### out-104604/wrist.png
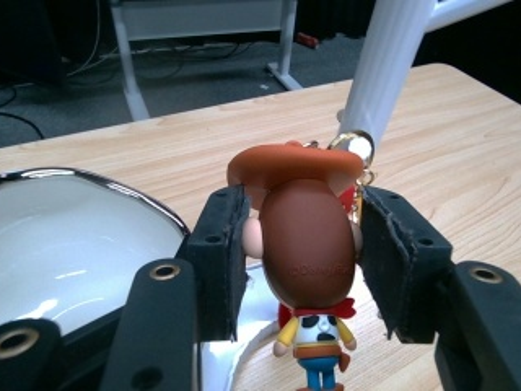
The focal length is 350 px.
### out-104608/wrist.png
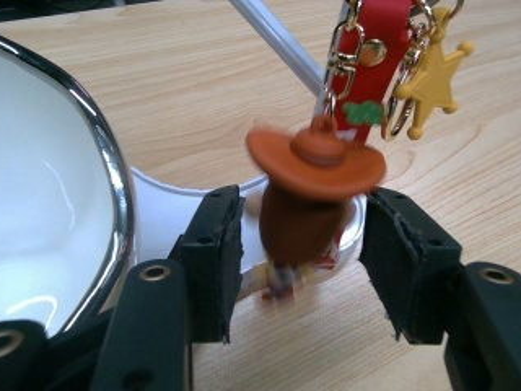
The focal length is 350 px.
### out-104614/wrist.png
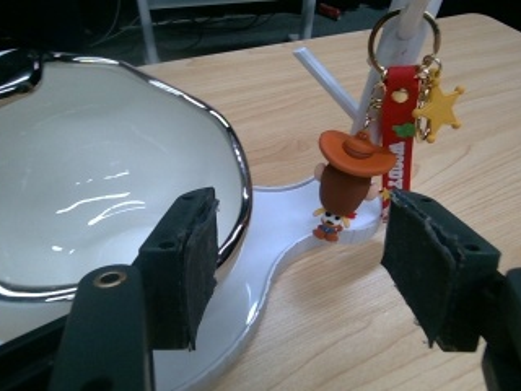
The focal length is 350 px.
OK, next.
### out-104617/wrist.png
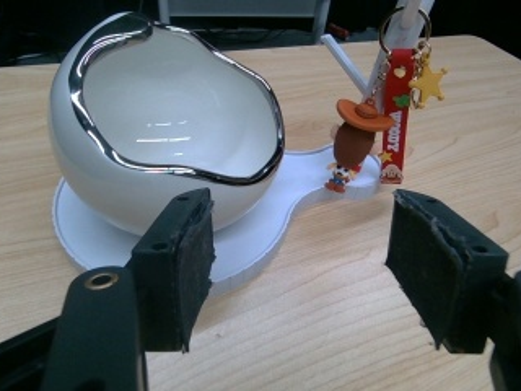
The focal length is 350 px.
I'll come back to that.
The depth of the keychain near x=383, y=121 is 0.23 metres.
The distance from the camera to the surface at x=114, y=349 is 0.05 metres.
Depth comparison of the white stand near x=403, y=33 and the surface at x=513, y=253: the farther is the surface at x=513, y=253.
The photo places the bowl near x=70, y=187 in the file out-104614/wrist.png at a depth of 0.19 metres.
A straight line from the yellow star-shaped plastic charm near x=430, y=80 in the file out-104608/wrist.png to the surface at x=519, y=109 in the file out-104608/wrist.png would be 0.24 metres long.
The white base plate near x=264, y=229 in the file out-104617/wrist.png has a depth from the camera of 0.25 metres.
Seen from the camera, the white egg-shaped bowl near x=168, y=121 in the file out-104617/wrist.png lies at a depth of 0.25 metres.
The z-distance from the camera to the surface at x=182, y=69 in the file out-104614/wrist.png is 0.38 metres.
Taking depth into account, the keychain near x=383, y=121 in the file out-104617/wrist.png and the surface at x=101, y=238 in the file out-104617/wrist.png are 0.20 metres apart.
